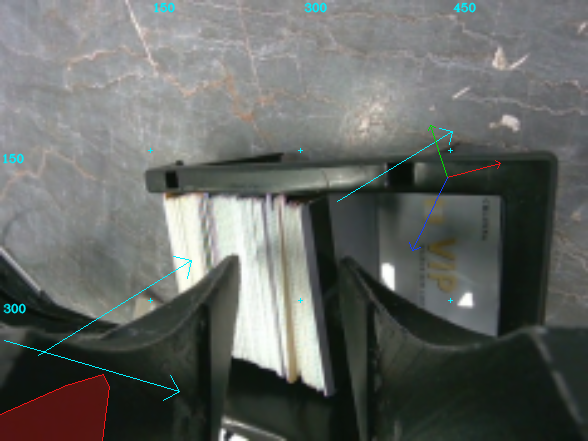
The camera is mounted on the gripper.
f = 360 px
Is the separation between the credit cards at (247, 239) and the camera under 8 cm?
No
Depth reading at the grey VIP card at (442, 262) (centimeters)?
17 cm
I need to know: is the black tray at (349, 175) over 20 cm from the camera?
No
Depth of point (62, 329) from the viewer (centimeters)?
27 cm
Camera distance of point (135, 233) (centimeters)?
29 cm
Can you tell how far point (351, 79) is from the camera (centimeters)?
18 cm
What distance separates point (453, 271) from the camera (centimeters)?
17 cm
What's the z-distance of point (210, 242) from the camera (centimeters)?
17 cm
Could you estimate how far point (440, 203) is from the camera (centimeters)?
16 cm
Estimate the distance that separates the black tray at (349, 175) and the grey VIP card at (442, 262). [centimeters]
9 cm
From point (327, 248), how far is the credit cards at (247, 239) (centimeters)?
4 cm
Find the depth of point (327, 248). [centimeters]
15 cm
